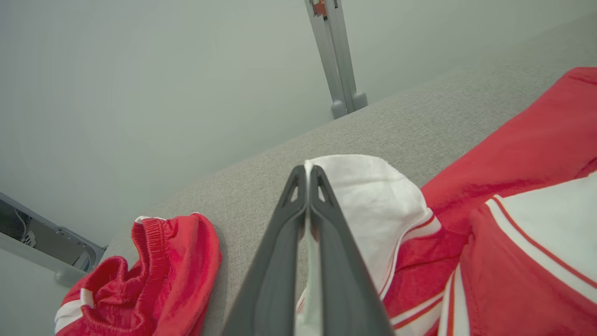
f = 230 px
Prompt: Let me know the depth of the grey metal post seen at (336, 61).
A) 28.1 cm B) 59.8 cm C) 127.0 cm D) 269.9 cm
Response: B

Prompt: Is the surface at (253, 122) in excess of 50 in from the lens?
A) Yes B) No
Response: B

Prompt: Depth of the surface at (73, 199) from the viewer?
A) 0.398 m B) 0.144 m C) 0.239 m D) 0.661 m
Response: D

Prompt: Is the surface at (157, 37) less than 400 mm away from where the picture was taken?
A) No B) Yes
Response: A

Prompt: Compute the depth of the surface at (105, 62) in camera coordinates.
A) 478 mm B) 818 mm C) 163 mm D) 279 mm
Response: A

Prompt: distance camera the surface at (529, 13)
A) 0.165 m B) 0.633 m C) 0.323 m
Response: B

